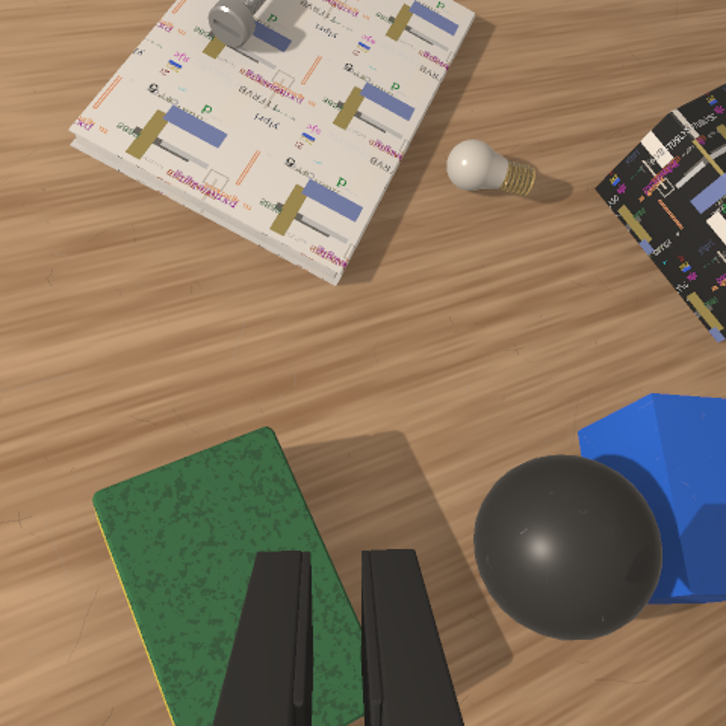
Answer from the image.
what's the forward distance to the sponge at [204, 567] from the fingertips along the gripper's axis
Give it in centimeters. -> 8.1 centimeters
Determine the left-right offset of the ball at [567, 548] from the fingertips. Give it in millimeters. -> right by 71 millimeters
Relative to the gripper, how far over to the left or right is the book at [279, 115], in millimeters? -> left by 23 millimeters
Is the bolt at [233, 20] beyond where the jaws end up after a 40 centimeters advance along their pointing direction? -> no
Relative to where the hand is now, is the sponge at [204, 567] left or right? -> left
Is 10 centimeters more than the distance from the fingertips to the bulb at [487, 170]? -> no
